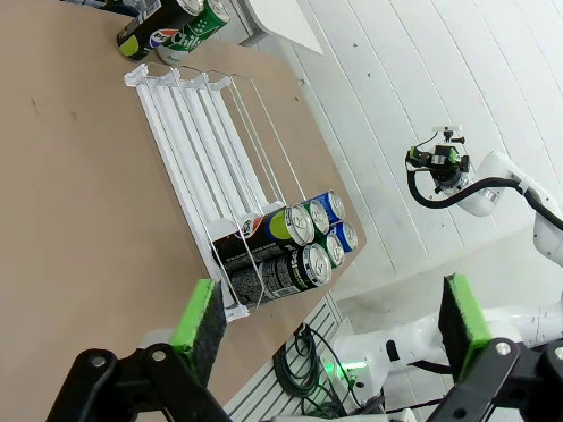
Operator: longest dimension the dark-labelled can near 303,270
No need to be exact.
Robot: 133 mm
